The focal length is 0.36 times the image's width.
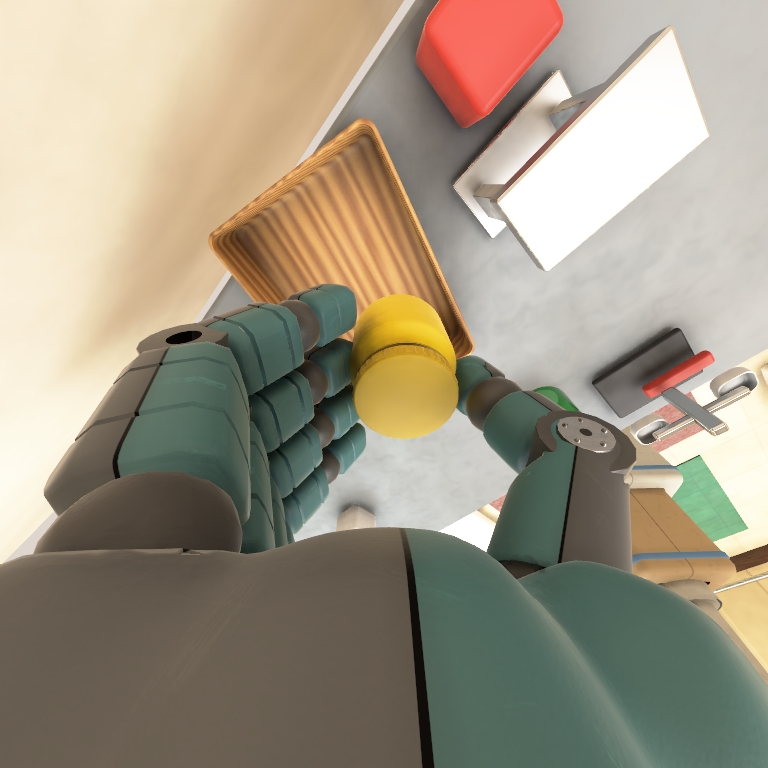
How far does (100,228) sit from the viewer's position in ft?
1.17

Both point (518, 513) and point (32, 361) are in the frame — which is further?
point (32, 361)

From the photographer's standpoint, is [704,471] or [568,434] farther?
[704,471]

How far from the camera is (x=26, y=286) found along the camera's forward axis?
12.58 inches

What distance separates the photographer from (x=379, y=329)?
0.14m

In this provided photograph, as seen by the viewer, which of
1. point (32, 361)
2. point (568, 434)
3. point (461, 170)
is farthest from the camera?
point (32, 361)

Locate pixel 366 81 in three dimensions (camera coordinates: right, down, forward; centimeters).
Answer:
(-1.3, -22.6, 22.8)

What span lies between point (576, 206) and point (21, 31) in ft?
1.13

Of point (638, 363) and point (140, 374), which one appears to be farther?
point (638, 363)

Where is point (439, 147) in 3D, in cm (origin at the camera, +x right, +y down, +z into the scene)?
(4.5, -19.3, 25.0)

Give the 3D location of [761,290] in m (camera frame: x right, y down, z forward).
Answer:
(0.395, -0.098, 0.320)

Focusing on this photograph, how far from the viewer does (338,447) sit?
0.571 ft

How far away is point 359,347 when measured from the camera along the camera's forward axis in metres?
0.15

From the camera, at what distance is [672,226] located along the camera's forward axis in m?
0.28

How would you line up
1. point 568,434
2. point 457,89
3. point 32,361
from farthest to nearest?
point 32,361
point 457,89
point 568,434

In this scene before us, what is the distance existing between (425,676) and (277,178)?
1.04m

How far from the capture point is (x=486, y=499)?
505mm

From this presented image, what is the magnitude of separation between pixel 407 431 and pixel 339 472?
0.192 ft

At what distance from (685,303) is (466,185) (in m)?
0.27

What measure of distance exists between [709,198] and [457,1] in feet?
0.90

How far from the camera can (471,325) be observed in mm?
336

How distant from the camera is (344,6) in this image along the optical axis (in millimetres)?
498

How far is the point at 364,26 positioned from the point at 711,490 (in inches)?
103.39
